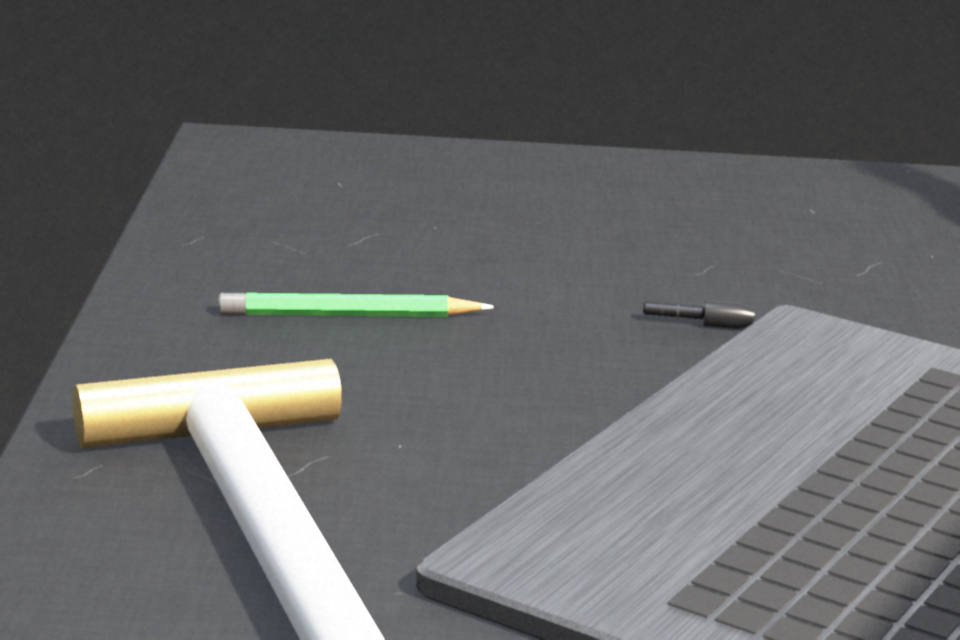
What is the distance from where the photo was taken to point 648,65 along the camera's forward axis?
153.66 inches

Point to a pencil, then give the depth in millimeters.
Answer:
(344, 305), 1036 millimeters

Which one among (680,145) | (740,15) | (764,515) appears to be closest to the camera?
(764,515)

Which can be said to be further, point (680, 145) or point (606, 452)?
point (680, 145)

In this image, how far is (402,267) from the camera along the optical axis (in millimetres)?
1104

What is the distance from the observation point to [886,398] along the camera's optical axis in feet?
3.13

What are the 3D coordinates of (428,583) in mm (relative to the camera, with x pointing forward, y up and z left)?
(792, -97, 19)

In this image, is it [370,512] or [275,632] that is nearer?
[275,632]

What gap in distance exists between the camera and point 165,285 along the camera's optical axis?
1.07m

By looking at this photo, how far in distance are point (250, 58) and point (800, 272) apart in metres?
2.79

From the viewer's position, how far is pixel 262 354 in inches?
39.16

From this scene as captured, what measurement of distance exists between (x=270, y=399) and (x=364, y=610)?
18.3 cm

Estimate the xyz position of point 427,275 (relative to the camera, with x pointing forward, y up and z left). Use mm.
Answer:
(1096, 23, 27)

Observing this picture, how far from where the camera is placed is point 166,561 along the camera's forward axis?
2.667 feet

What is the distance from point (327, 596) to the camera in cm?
74.5

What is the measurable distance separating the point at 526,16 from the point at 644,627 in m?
3.49

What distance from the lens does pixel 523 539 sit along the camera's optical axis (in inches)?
32.18

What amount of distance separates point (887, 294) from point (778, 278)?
0.185ft
